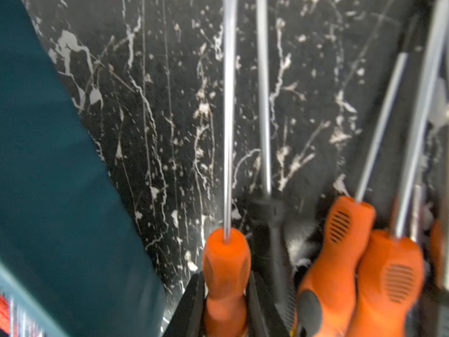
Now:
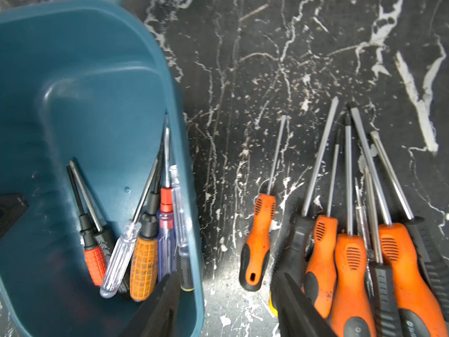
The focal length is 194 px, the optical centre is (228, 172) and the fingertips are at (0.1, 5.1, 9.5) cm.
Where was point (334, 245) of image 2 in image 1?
[361, 252]
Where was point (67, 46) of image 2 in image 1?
out of view
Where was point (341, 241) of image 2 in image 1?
[380, 250]
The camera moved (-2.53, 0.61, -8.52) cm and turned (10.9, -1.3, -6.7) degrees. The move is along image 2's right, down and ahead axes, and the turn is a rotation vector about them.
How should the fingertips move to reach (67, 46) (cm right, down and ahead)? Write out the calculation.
Match in image 1: out of view, so can't triangulate
Depth by eye ≈ 15.8 cm
Right of the camera ≈ -13.1 cm
Down from the camera ≈ -9.6 cm
From the fingertips = (right, down, depth) - fingertips = (-13.1, -9.6, 15.8) - (0.1, 5.1, 9.5) = (-13.2, -14.7, 6.3) cm
Between the fingers? no
